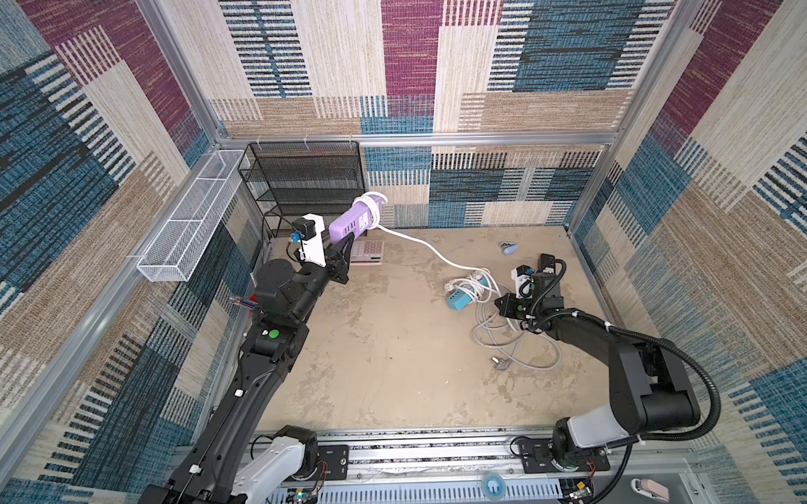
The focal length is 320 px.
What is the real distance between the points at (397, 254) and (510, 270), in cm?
42.2
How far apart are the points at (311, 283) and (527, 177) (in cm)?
85.9
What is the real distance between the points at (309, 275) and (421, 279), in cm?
56.2
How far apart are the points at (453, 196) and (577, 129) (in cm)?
43.2
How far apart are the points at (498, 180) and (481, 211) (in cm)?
14.0
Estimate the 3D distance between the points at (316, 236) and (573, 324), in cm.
51.9
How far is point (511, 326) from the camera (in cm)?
89.6
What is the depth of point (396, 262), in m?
1.136
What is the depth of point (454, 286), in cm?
101.0
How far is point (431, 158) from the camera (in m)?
1.041
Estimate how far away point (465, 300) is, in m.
0.973
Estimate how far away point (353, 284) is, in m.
1.077
